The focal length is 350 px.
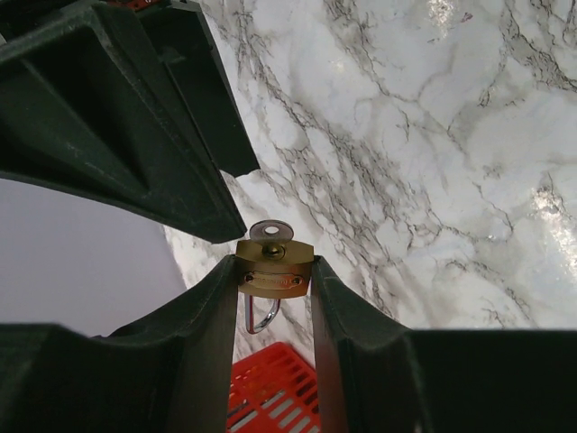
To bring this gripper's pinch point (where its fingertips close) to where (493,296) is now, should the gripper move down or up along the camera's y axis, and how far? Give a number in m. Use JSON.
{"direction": "down", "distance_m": 0.052}

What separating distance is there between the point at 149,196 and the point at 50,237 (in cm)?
56.8

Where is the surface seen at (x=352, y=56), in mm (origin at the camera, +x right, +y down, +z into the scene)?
(63, -169, 361)

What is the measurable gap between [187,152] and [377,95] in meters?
0.290

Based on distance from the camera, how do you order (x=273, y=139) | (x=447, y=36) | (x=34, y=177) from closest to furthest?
1. (x=34, y=177)
2. (x=447, y=36)
3. (x=273, y=139)

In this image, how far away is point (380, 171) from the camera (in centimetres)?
37.2

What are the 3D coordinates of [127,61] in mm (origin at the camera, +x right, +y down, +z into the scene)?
(-42, -41, 91)

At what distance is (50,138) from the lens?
10.8 centimetres

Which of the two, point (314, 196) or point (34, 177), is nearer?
point (34, 177)

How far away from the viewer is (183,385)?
70mm

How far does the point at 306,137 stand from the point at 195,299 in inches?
13.71

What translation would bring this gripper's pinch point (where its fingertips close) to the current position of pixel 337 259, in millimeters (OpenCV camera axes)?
(64, 29, 285)

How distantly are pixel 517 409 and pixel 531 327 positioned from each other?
1.167 feet

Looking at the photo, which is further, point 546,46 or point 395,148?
point 395,148

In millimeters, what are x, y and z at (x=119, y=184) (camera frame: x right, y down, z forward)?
(-57, -12, 116)

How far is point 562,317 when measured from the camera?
29.7cm

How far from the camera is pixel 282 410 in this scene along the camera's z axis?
1.395ft

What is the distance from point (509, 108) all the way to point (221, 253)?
0.445 metres

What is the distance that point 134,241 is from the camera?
0.661 meters

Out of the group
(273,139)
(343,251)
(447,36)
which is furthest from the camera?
(273,139)

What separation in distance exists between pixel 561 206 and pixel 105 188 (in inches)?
12.69

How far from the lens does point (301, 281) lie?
0.139m

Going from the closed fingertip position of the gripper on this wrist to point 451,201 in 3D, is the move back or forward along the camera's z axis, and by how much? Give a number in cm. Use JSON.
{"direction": "forward", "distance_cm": 18.4}

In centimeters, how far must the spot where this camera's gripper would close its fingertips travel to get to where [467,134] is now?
24.8

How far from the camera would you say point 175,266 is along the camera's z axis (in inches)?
27.41

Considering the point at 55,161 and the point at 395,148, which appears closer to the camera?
the point at 55,161

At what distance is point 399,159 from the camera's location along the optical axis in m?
0.356
